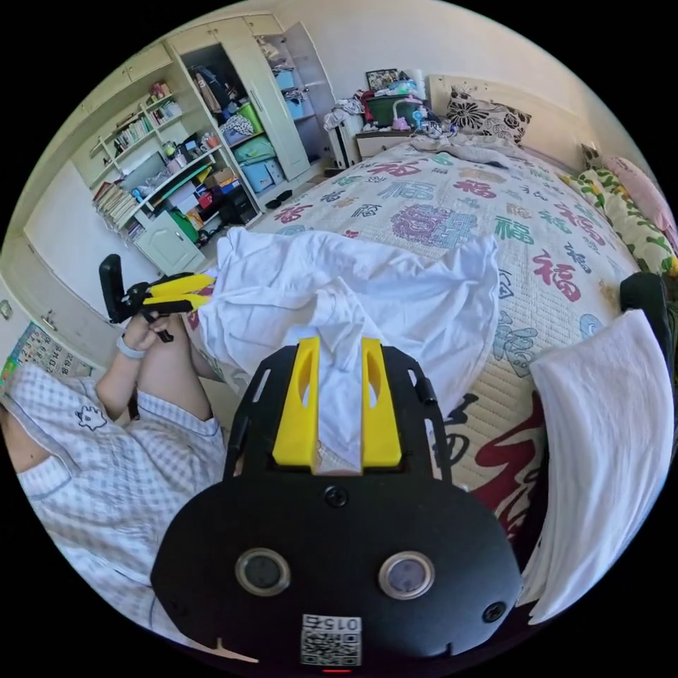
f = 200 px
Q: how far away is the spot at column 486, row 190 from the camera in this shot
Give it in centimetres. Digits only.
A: 37.5
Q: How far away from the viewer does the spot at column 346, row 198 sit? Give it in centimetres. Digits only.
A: 46.3
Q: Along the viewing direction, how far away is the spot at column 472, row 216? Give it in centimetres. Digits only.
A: 32.4
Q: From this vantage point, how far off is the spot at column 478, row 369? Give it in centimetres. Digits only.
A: 19.2
